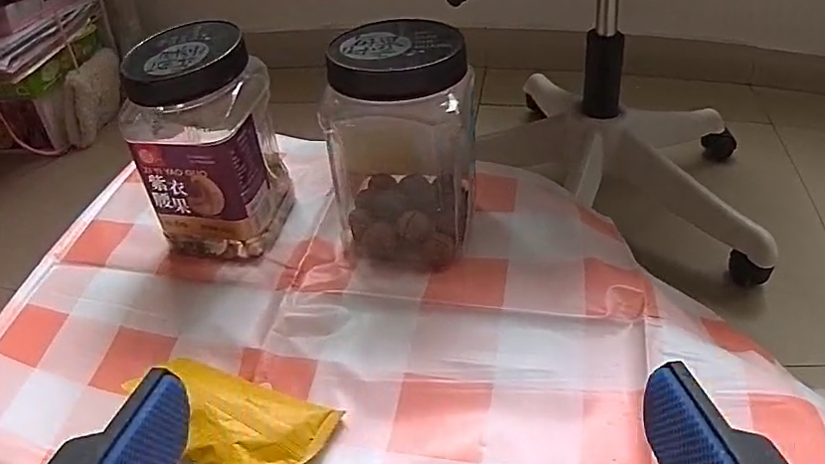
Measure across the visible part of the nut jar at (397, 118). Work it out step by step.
Actual span ~ 17.9 cm
Opposite edges: (397, 19), (397, 266)
Apparent span = 266 - 19 = 247 px
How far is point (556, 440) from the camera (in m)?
0.330
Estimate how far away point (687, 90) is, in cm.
118.7
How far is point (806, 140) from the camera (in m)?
1.012
